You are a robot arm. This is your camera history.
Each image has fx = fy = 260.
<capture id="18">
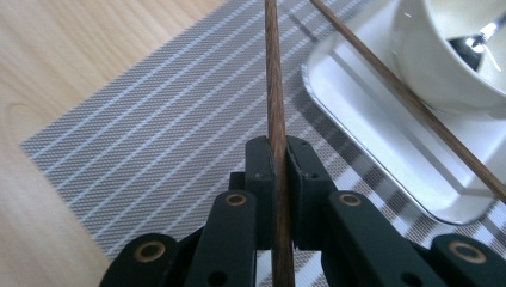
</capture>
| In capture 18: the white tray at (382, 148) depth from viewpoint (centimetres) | 18.1 |
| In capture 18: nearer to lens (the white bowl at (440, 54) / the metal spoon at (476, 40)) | white bowl |
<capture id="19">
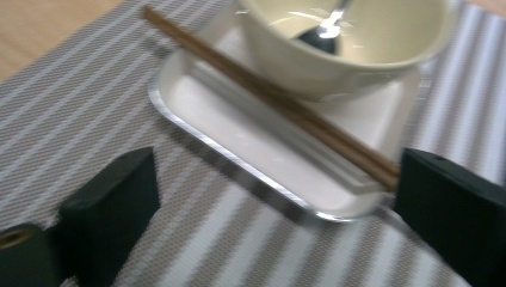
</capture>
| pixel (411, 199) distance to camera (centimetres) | 8.3 |
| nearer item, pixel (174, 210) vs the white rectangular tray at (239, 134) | pixel (174, 210) |
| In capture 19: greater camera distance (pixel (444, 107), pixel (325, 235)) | pixel (444, 107) |
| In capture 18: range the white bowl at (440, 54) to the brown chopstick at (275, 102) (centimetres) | 9.3 |
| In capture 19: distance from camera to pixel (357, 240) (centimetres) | 14.8 |
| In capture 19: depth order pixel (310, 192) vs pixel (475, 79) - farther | pixel (475, 79) |
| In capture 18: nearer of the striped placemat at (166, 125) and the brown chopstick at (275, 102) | brown chopstick |
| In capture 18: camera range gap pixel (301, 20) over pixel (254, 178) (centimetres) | 12.4 |
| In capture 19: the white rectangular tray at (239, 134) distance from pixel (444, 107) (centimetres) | 16.3 |
